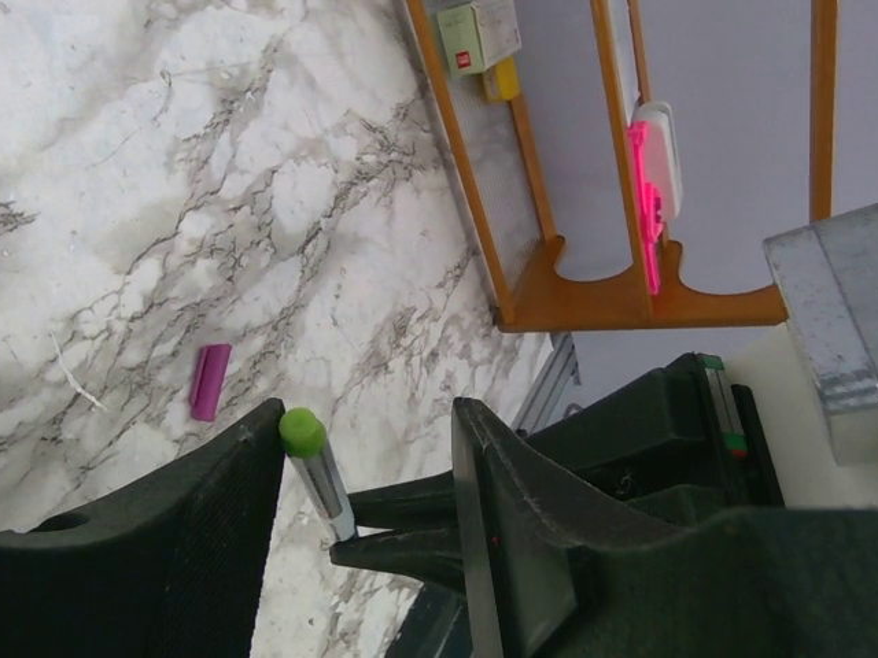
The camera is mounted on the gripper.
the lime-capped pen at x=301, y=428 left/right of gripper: left
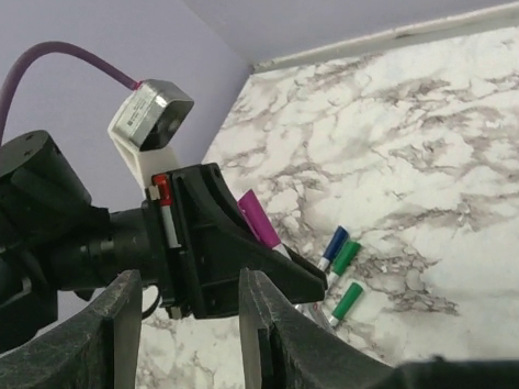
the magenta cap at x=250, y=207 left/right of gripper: right
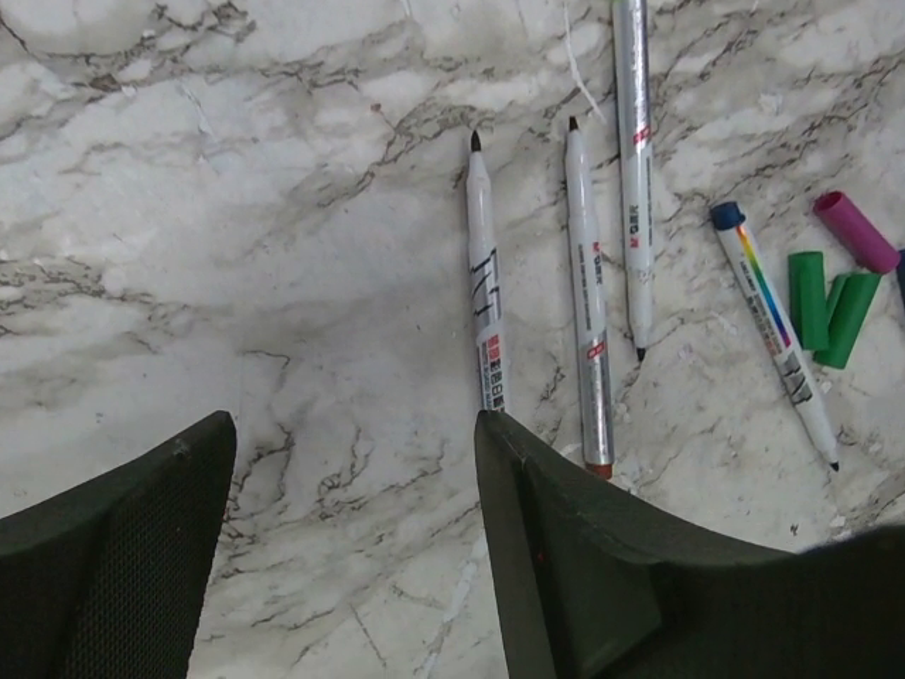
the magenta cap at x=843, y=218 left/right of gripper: right
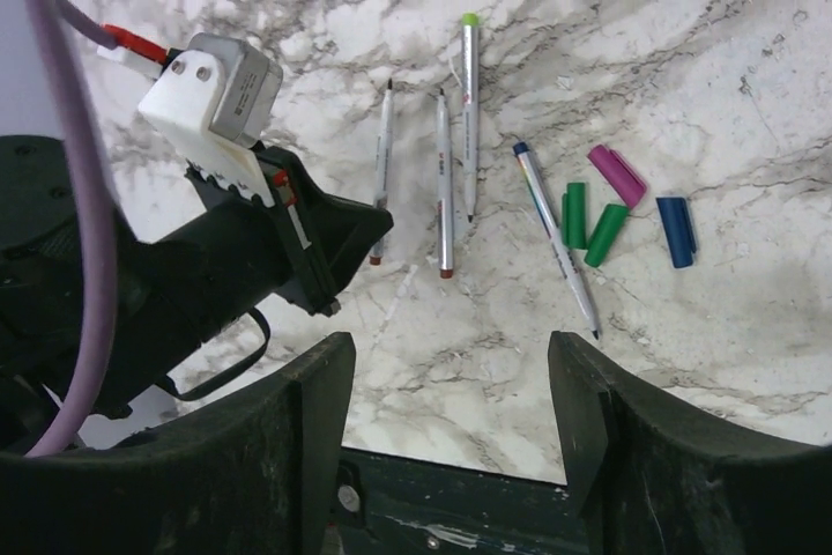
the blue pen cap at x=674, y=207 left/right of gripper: right
